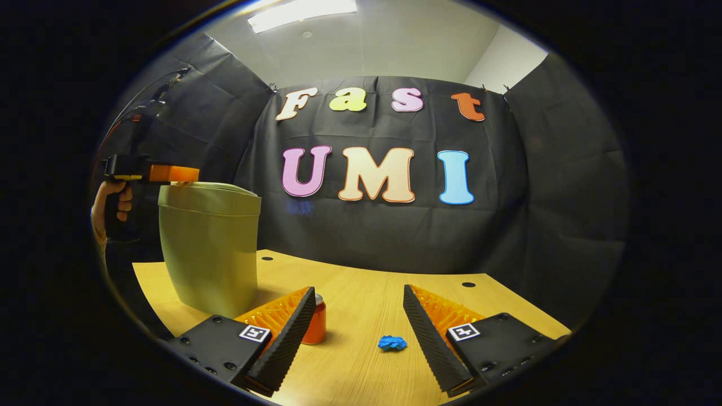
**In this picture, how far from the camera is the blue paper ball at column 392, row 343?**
254 mm

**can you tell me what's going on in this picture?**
a fisheye view past two gripper jaws shows a table with a small blue crumpled thing, a reddish container and a big greenish bin, with a hand holding another gripper on the left and colourful letters on a black backdrop.

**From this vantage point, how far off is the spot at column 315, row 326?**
255 mm

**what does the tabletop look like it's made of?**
it looks like light-coloured wood or a wood-look laminate.

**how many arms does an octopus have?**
an octopus has eight arms.

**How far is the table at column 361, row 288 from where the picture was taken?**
565 mm

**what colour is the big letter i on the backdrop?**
light blue

